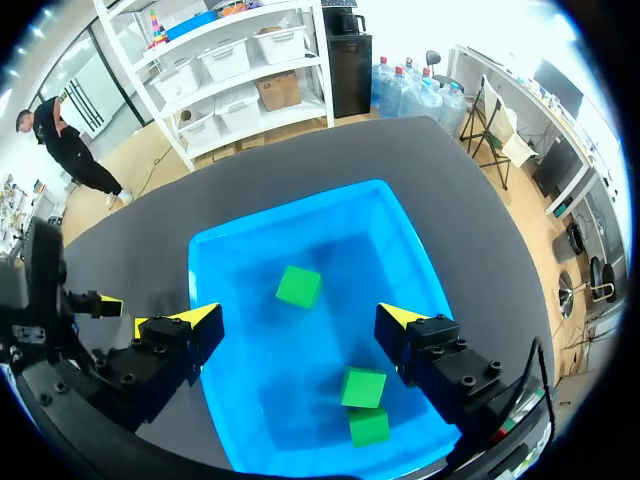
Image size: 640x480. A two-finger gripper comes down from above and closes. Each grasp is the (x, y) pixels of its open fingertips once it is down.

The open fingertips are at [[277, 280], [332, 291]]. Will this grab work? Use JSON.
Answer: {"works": true}

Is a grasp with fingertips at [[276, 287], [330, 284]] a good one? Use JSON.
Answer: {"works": true}

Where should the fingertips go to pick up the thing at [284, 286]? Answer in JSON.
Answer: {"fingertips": [[277, 283], [330, 299]]}

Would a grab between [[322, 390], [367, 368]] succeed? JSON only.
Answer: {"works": false, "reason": "finger_hits_object"}

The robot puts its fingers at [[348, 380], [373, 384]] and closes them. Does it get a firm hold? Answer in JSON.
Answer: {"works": false, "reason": "too_narrow"}

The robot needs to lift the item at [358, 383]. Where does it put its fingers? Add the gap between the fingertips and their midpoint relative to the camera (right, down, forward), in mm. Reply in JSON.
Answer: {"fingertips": [[331, 378], [389, 385]], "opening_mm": 51, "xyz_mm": [45, 126, 142]}

